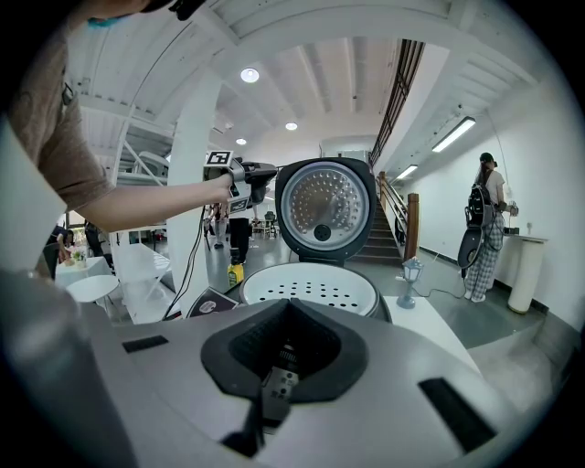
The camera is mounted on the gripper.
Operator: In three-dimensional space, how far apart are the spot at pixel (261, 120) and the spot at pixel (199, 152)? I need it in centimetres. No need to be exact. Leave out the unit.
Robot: 691
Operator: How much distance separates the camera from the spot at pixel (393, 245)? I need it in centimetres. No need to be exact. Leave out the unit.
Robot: 239
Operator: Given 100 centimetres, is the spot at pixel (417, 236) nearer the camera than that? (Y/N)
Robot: N
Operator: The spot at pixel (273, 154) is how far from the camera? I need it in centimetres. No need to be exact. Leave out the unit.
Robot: 706
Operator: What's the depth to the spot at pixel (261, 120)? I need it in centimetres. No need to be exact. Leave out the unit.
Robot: 577
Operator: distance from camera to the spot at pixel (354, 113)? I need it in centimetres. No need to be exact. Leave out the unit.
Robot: 518
